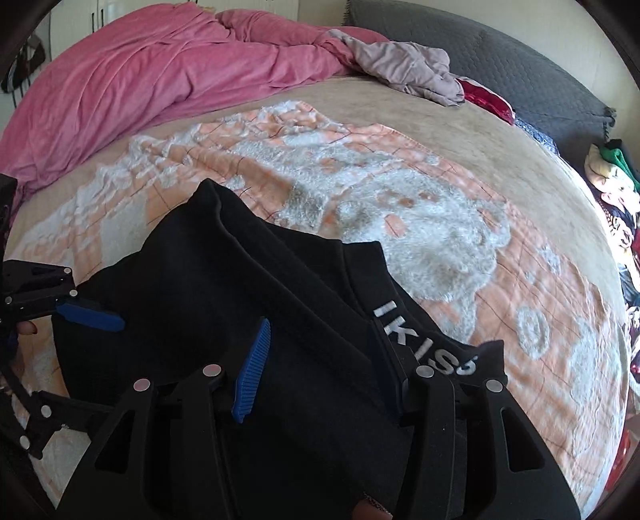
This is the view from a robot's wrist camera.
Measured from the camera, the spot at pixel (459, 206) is 0.272 metres away.
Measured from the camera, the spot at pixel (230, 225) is 0.172 metres away.
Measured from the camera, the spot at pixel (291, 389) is 0.124 metres away.
